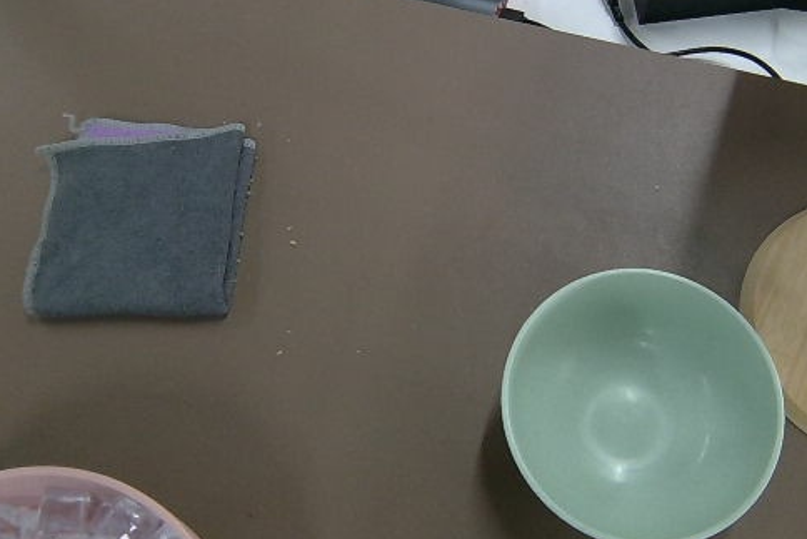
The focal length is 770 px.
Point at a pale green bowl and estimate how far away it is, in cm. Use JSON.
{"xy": [646, 401], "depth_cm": 41.4}
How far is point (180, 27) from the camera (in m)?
0.533
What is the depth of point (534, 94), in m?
0.499
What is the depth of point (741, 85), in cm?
49.3
